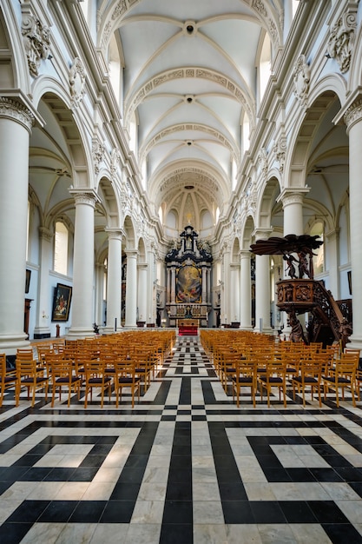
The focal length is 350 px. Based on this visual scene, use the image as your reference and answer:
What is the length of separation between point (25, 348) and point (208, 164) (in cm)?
3049

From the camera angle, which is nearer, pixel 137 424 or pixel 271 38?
pixel 137 424

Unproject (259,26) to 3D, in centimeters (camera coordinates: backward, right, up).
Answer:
(-1798, 406, 1259)

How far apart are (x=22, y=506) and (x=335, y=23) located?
1180 centimetres

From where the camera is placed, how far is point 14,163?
786 cm

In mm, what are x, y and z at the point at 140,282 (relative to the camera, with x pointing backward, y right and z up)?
(-30203, -3518, -936)

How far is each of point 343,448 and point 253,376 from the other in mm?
2420

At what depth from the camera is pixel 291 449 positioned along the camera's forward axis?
13.7 ft

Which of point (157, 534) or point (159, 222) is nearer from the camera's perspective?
point (157, 534)

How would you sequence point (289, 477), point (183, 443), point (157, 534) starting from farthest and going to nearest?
point (183, 443) > point (289, 477) > point (157, 534)

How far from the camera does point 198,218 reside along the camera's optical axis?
153ft

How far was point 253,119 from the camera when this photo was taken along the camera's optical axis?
20.1 meters

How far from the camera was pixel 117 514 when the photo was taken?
9.32 feet

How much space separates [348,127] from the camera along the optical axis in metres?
8.50

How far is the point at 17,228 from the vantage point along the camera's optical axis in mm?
7938

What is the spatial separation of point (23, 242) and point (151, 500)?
676 cm

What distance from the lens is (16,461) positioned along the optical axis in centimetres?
384

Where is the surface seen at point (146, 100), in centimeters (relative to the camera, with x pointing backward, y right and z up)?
(-2319, -230, 1135)

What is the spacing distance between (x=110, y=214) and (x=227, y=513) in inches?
706

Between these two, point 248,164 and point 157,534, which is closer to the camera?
point 157,534

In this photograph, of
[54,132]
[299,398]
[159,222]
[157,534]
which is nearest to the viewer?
[157,534]

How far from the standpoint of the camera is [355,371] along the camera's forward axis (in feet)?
20.8

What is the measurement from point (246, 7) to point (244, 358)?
52.2ft
